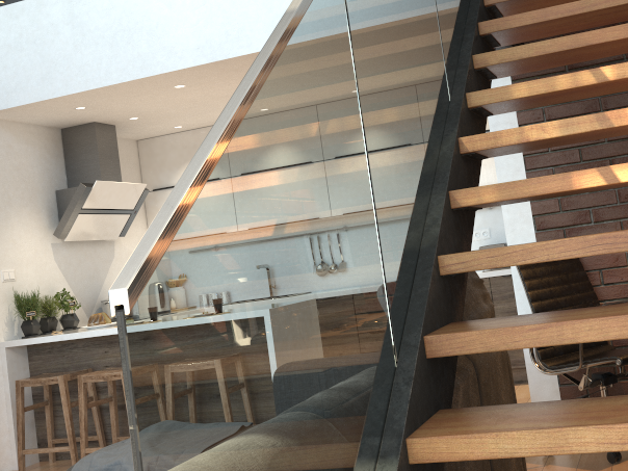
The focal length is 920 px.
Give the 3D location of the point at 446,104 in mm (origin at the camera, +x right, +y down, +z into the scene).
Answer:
(430, -425, 2964)

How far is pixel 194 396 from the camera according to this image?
3.88ft

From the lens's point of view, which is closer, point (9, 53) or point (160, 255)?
point (160, 255)

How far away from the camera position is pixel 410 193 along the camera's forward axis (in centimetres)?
235

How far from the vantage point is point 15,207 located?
6.58m

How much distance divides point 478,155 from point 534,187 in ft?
1.44

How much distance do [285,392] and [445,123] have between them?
164cm

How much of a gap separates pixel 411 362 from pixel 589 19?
206cm

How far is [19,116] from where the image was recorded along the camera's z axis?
6548 mm

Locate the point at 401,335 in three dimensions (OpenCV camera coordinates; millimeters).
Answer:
(199, 225, 2098)

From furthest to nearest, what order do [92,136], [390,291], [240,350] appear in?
[92,136] → [390,291] → [240,350]

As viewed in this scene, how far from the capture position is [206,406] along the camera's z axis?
3.96 feet

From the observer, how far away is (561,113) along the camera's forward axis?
4.94 metres

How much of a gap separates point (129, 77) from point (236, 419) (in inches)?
193

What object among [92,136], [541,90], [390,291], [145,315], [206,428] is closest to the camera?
[145,315]

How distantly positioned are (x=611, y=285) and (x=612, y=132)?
2.25 metres

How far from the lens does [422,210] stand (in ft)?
8.05

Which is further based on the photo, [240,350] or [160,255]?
[240,350]

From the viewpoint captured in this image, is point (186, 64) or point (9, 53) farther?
point (9, 53)

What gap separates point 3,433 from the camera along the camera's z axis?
6.26 m

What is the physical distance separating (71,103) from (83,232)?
119 centimetres

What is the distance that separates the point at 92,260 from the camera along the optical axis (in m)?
7.38

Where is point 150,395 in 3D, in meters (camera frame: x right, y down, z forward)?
(-0.19, 0.19, 1.08)
